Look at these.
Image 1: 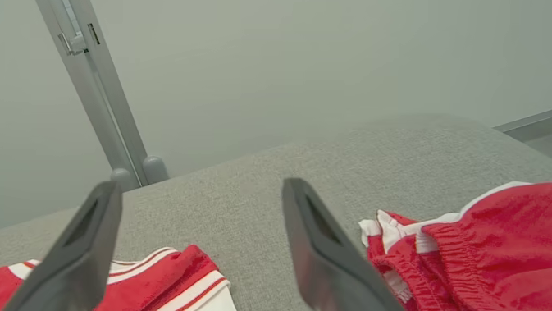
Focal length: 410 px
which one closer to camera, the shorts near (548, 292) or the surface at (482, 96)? shorts near (548, 292)
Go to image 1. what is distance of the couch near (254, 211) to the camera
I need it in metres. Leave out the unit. 0.358
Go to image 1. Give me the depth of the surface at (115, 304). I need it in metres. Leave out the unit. 0.257
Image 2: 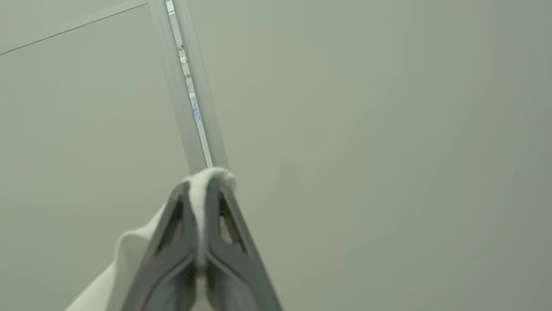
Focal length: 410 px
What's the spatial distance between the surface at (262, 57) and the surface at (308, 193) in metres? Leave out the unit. 0.206
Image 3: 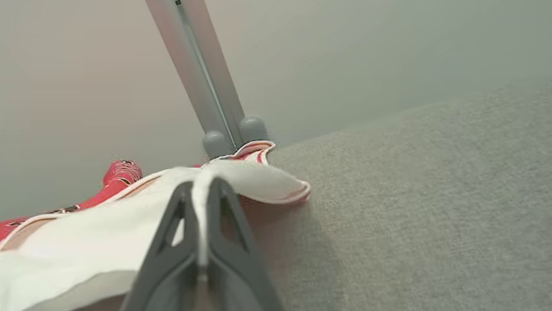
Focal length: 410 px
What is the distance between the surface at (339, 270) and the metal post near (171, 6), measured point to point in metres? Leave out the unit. 0.391
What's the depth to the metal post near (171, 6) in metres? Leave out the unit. 0.484
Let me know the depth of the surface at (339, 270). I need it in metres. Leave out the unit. 0.227
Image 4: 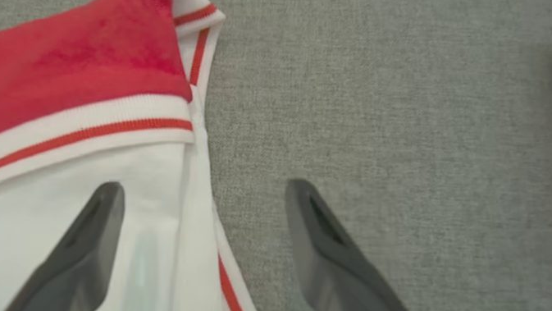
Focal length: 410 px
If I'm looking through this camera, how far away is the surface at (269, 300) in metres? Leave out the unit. 0.135
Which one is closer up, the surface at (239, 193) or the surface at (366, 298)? surface at (366, 298)
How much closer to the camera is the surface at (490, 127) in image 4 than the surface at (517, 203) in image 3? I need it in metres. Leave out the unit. 0.073
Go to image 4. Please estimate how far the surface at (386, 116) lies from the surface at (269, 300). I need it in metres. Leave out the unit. 0.082
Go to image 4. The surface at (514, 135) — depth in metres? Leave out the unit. 0.171
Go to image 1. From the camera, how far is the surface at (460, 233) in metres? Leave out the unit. 0.263
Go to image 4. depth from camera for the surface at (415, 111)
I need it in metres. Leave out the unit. 0.168
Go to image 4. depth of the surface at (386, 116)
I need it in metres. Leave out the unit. 0.165
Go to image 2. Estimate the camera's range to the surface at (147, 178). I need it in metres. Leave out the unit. 0.594
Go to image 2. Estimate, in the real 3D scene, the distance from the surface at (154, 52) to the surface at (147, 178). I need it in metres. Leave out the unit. 0.193
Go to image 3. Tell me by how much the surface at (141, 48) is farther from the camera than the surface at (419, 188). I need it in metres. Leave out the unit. 0.237
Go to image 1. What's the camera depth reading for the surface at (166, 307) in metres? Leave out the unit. 0.272
